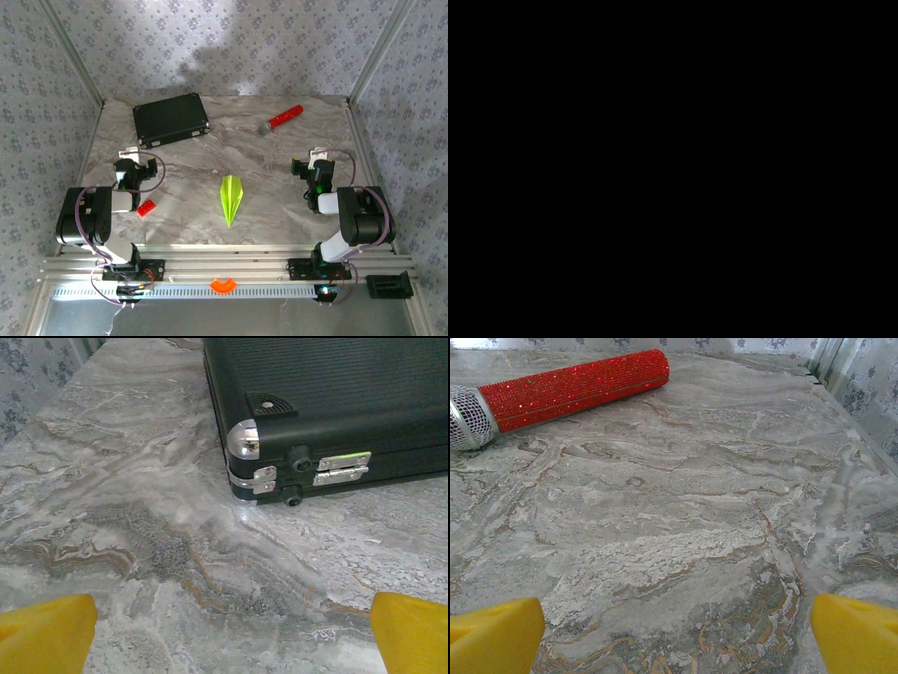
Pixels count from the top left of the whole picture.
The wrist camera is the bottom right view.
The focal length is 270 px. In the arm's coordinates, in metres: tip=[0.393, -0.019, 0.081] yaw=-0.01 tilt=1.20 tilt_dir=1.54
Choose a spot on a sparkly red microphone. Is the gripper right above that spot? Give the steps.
Sparkly red microphone: at (568, 388)
Going straight down, the gripper lands at: (671, 659)
Error right in the picture ≈ -0.096 m
Error up in the picture ≈ 0.216 m
Picture right, in the arm's axes = (cos(yaw), sin(yaw)) = (cos(-0.01), sin(-0.01)) = (1.000, -0.010)
Picture up, in the arm's axes = (-sin(yaw), cos(yaw)) = (0.010, 1.000)
Move = error right * picture right + error up * picture up = -0.096 * (1.000, -0.010) + 0.216 * (0.010, 1.000) = (-0.094, 0.217) m
Goal = tip + move = (0.393, -0.019) + (-0.094, 0.217) = (0.299, 0.198) m
Distance to move = sqrt((-0.094)^2 + 0.217^2) = 0.236 m
Lined up (within 0.02 m)? 0.236 >= 0.02, so no
